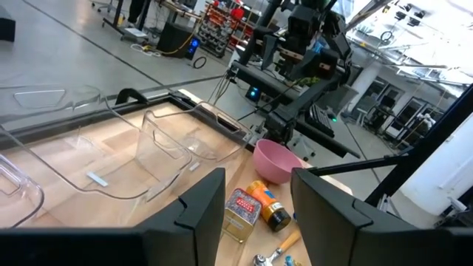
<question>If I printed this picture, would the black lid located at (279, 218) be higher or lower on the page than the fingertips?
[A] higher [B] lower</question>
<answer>[B] lower</answer>
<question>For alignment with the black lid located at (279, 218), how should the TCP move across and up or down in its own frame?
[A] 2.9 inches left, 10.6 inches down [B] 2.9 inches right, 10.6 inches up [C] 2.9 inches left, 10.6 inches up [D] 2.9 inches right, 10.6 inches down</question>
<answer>[D] 2.9 inches right, 10.6 inches down</answer>
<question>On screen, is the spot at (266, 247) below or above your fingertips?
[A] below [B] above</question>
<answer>[A] below</answer>
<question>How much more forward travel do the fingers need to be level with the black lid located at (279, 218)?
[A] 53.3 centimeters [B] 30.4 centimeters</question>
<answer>[B] 30.4 centimeters</answer>
